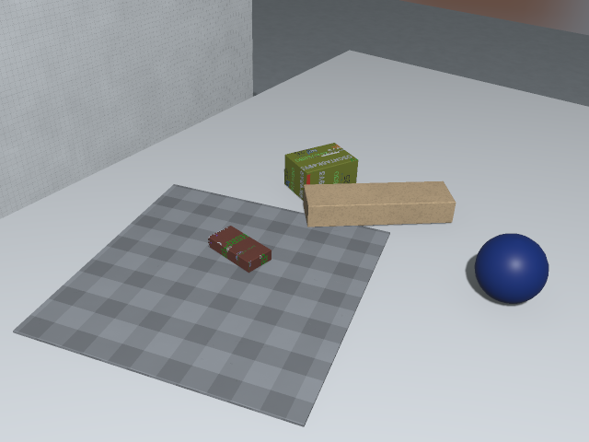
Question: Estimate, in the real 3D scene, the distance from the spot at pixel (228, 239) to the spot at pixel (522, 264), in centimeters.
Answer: 28.8

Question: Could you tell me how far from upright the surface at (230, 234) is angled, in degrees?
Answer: 90

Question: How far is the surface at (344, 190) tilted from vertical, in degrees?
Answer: 90

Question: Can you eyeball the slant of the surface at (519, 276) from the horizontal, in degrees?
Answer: 66

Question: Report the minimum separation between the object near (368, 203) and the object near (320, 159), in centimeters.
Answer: 0.6

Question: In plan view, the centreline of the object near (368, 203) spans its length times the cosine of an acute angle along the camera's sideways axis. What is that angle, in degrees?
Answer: 5

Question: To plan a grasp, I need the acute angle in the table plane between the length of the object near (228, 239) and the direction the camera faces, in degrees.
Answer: 47

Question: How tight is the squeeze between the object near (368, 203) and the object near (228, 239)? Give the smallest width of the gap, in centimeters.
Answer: 7.2

